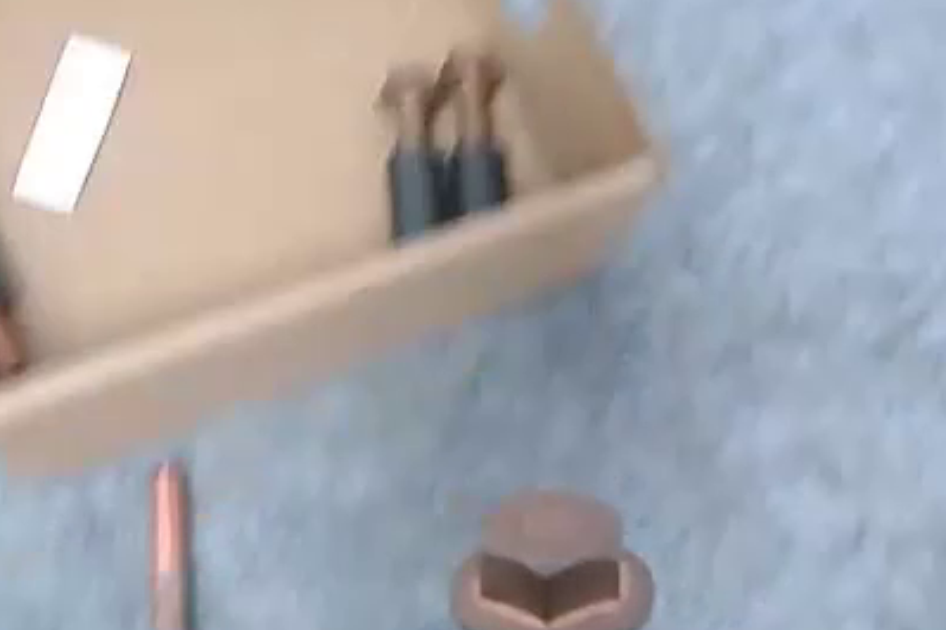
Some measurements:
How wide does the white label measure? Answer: Approx. 1.9 centimeters
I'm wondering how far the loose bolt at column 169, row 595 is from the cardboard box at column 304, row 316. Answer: Approx. 9.4 centimeters
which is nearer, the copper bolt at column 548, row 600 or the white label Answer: The copper bolt
